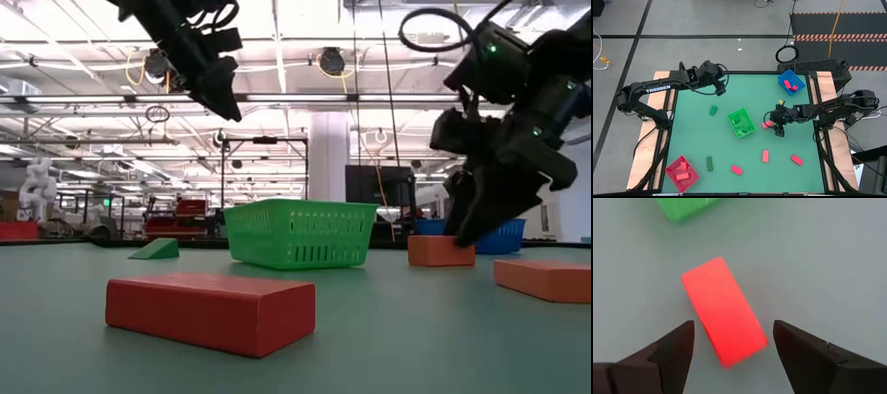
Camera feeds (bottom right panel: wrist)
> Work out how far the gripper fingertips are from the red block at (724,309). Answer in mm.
14
